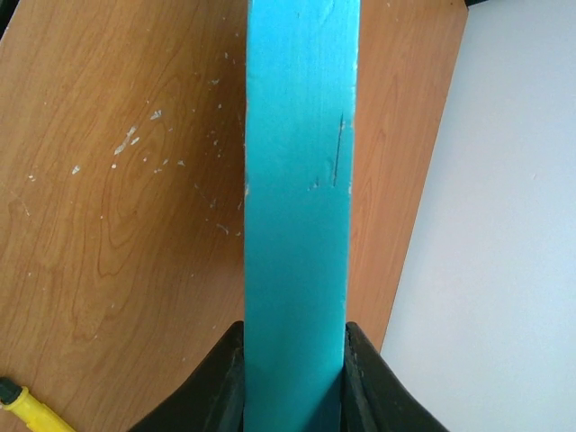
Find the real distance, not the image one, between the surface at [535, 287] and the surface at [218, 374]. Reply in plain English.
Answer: About 69.7 cm.
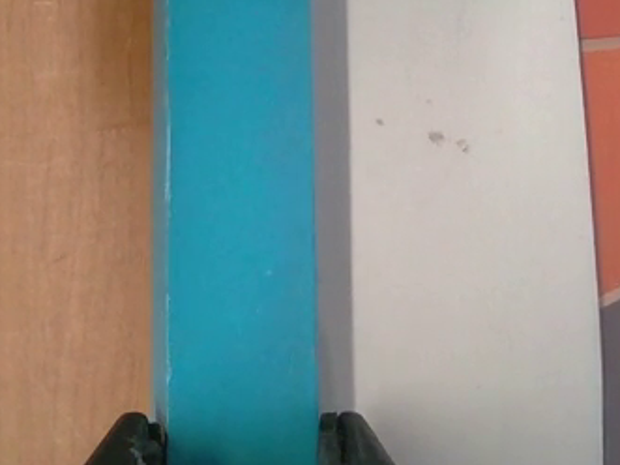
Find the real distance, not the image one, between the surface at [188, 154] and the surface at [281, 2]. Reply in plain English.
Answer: About 2.2 cm.
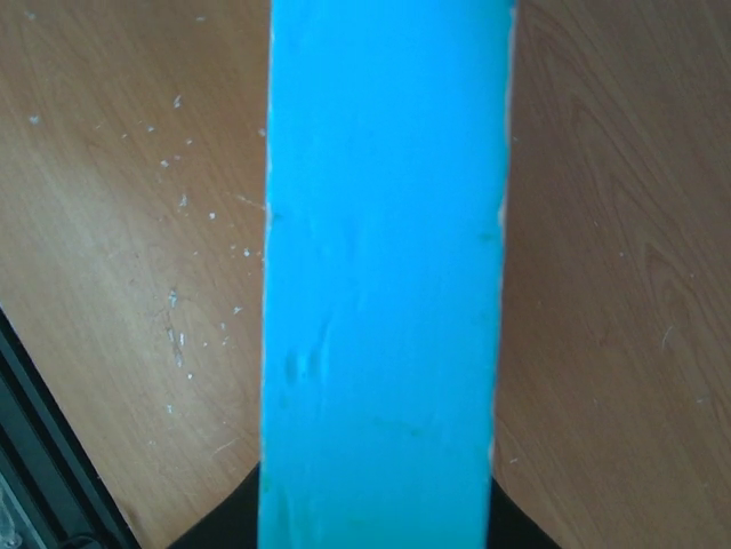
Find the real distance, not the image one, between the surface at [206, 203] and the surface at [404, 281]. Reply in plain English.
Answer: About 34.0 cm.
